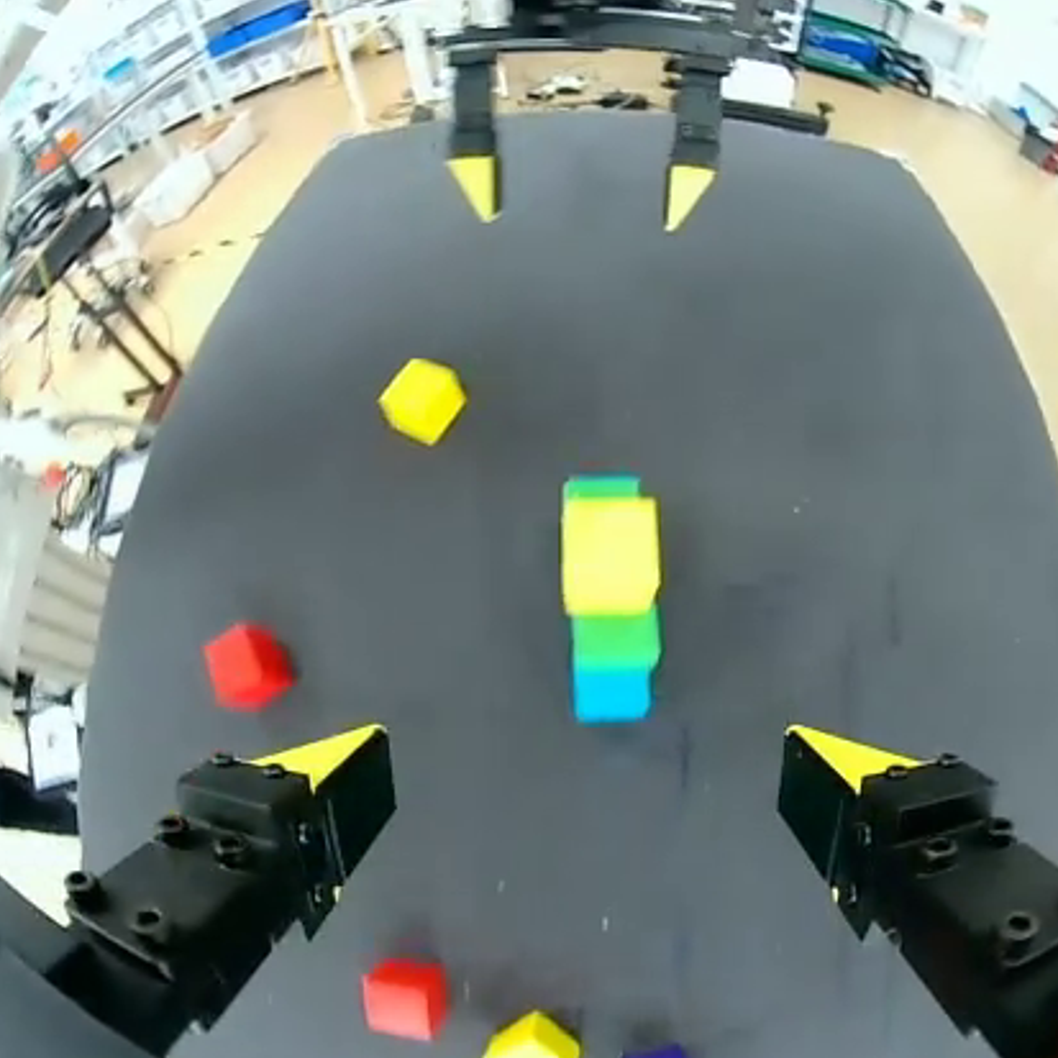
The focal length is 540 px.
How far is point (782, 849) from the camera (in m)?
0.22
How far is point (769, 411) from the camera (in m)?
0.30
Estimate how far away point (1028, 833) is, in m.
0.21
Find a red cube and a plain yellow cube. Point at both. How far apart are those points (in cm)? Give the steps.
Red cube: at (249, 672), depth ≈ 21.3 cm
Plain yellow cube: at (608, 536), depth ≈ 17.7 cm
Gap across the image ≈ 18.2 cm
Depth gap = 21.3 - 17.7 = 3.6 cm
Distance = √(gap across the image² + depth gap²) = √(18.2² + 3.6²) = 18.6 cm
